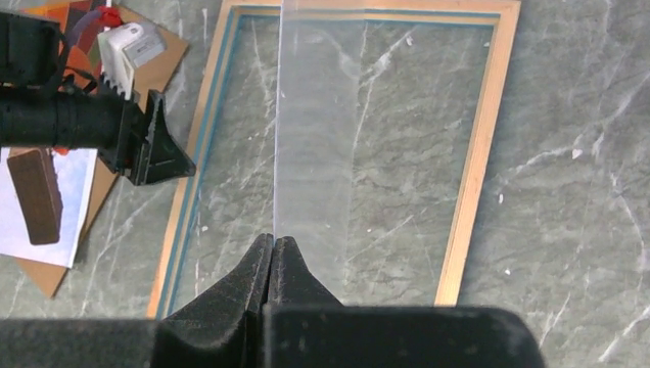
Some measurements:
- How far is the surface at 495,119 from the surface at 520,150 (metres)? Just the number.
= 0.038
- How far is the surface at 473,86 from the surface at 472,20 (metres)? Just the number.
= 0.068
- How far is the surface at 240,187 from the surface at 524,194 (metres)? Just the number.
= 0.302
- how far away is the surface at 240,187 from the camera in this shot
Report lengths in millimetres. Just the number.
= 522
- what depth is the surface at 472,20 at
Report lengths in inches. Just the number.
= 18.1
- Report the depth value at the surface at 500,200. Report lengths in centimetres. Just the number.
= 42.9
